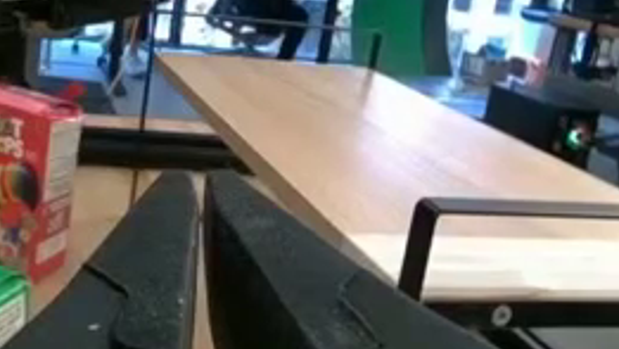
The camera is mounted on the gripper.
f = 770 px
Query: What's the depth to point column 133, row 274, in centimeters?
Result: 7.4 cm
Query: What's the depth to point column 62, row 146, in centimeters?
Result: 50.1 cm
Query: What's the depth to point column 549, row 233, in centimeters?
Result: 35.2 cm
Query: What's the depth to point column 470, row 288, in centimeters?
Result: 28.6 cm
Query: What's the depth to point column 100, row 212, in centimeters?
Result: 63.5 cm
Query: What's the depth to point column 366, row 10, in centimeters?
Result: 499.1 cm
